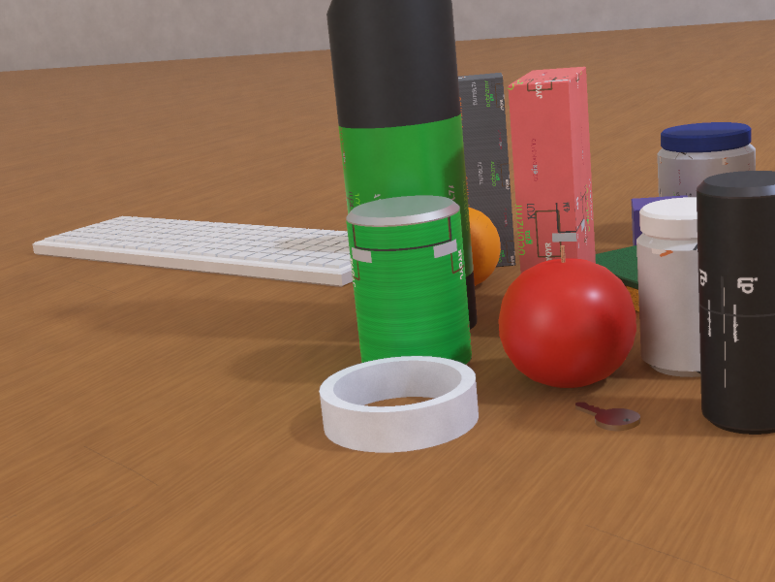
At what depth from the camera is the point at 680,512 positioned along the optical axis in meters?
0.525

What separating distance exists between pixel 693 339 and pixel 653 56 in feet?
7.497

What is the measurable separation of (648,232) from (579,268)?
4.9cm

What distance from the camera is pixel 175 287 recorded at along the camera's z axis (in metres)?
1.029

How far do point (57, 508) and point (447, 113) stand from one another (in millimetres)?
368

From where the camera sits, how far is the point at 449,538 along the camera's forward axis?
0.522 metres

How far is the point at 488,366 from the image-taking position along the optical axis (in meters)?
0.744

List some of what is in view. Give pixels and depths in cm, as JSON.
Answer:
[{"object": "keyboard", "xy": [211, 248], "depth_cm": 109.4}]

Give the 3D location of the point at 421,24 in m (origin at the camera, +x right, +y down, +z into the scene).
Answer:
(0.023, -0.177, 0.751)

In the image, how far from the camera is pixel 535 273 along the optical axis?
677 millimetres

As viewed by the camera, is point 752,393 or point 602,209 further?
point 602,209

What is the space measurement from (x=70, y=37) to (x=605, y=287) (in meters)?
4.960

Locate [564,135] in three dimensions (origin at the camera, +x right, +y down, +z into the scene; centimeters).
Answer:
(11.7, -10.3, 74.4)

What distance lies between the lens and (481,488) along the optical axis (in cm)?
57.0

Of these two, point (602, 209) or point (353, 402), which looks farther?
point (602, 209)

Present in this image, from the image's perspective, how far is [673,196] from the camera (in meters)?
0.973

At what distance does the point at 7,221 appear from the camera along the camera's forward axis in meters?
1.446

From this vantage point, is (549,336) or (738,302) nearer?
(738,302)
